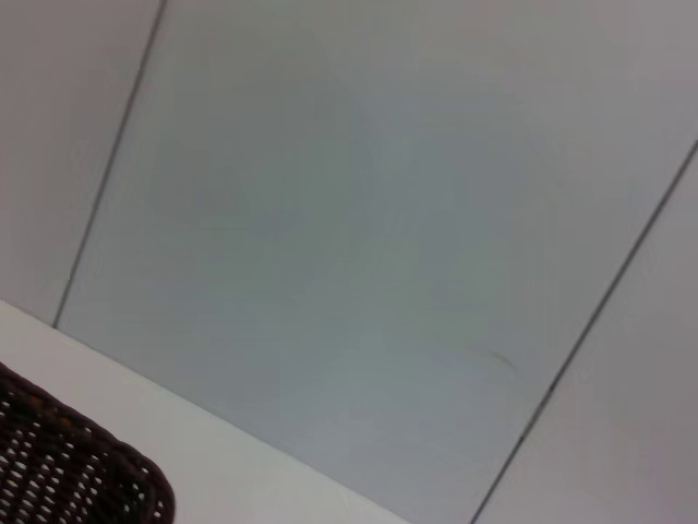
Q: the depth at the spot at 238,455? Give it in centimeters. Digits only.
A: 55.3
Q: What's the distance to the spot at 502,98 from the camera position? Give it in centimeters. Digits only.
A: 47.8
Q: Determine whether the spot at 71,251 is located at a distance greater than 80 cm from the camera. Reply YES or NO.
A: NO
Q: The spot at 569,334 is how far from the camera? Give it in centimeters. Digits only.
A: 50.4
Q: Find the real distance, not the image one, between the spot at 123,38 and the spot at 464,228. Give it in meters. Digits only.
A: 0.308
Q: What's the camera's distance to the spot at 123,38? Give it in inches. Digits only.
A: 20.9
